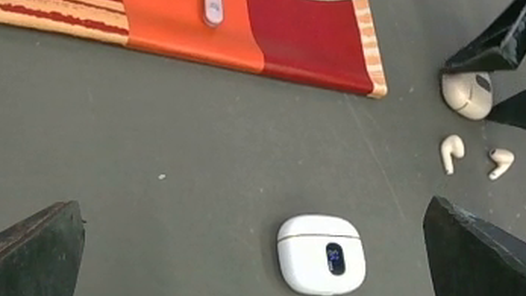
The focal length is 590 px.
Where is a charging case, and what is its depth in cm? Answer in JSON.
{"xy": [319, 248], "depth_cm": 33.0}
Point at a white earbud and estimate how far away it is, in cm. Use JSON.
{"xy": [453, 149], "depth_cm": 45.2}
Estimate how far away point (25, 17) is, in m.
0.321
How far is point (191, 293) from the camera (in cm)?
30.7
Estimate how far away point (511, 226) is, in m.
0.458
